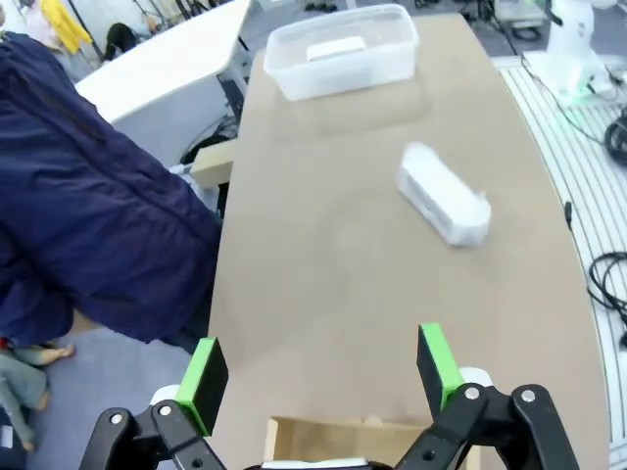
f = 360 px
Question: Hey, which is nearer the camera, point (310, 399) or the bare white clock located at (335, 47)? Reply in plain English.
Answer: Point (310, 399) is closest.

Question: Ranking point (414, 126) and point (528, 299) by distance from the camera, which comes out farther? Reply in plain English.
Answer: It would be point (414, 126).

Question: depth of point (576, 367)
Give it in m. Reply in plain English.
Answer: Roughly 0.375 metres.

